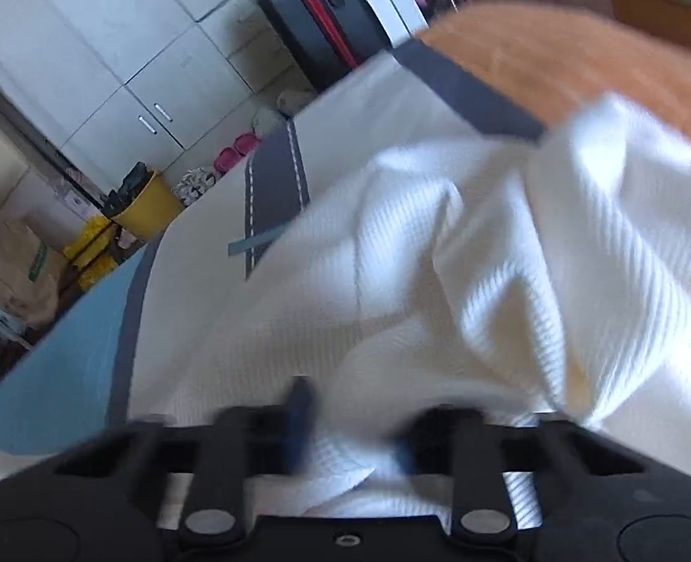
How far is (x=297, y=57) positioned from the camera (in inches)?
39.14

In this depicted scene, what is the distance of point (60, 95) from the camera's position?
1.411 metres

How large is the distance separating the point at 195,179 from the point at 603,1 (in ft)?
5.171

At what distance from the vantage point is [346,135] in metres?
0.380

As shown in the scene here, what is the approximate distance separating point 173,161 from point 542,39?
1661 millimetres

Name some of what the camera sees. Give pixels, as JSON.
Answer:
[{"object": "white garment", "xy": [572, 255]}, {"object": "orange band", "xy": [635, 61]}]

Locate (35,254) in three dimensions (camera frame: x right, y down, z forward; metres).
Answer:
(-1.142, -0.099, 1.461)

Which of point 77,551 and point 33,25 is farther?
point 33,25

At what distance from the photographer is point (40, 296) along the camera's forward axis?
141.6 cm

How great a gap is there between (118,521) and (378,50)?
1127 mm

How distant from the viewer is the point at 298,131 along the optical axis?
435 millimetres

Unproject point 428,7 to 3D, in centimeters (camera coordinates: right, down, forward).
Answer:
(29.5, -96.8, 144.6)

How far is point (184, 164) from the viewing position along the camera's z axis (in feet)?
5.732

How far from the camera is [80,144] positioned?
153.1 centimetres

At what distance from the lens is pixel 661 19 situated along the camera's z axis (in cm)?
98.7

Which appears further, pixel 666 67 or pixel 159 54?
pixel 159 54

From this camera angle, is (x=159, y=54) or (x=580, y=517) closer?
(x=580, y=517)

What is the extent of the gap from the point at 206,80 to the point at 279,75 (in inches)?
11.60
